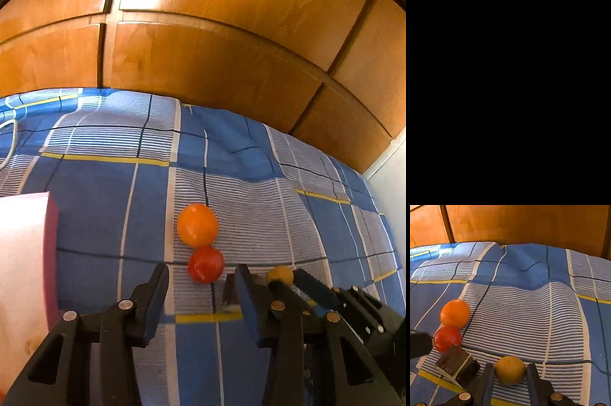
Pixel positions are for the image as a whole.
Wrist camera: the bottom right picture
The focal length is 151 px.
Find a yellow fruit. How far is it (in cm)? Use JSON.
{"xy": [510, 369], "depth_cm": 11.8}
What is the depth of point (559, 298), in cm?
17.1
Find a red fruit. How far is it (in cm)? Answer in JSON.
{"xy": [447, 339], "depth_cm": 14.4}
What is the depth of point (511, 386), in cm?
12.7
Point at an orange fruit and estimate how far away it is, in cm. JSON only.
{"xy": [455, 313], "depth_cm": 15.9}
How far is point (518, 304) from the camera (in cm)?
19.2
